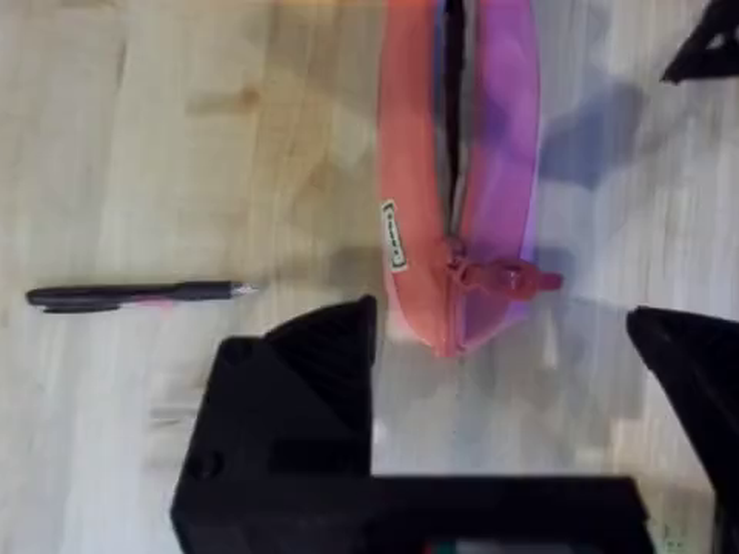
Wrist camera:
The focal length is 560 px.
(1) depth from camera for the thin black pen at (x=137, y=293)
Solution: 34.1 centimetres
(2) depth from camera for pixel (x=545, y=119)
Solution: 33.6 centimetres
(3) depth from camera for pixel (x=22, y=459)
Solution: 34.8 centimetres
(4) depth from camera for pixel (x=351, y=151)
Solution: 34.3 centimetres
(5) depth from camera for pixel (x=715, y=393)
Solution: 15.6 centimetres
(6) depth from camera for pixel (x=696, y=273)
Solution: 32.2 centimetres
